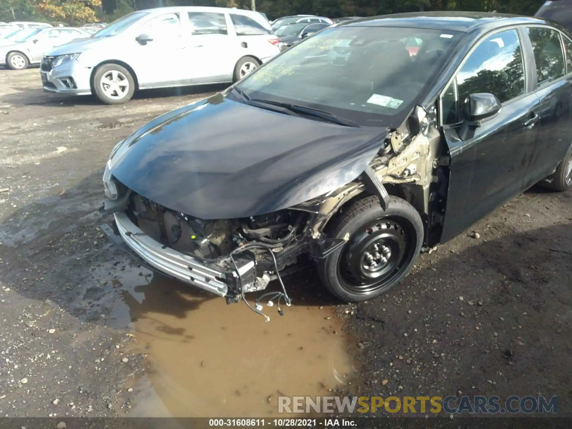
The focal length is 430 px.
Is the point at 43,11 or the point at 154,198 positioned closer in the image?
the point at 154,198

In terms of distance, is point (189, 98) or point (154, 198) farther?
point (189, 98)

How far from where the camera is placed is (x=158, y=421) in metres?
2.28

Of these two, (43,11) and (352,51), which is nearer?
(352,51)

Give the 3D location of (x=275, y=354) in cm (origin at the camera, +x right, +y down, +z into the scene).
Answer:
(-7, 88, 270)

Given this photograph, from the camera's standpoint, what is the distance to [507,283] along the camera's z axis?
3.29 metres

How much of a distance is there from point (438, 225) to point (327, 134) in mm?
1109

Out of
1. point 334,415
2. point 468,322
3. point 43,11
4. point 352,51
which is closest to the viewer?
point 334,415

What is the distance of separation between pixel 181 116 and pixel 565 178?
402 centimetres

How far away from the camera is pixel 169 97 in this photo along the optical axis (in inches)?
389

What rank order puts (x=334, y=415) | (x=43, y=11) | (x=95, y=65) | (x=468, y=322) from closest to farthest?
1. (x=334, y=415)
2. (x=468, y=322)
3. (x=95, y=65)
4. (x=43, y=11)

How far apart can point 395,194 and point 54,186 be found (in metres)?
3.86

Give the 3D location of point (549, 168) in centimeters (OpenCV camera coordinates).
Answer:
(256, -45, 417)

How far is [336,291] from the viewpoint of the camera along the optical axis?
9.51ft

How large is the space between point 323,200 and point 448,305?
1.33m

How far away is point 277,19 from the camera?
18.2 m

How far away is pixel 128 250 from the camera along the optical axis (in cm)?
283

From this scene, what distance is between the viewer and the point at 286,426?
2.29 meters

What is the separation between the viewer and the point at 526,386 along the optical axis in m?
2.44

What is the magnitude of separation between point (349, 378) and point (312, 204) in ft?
3.44

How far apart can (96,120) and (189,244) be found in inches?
237

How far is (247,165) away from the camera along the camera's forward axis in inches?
103

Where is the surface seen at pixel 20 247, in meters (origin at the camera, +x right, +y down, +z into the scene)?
(-2.31, 0.28, 3.73)
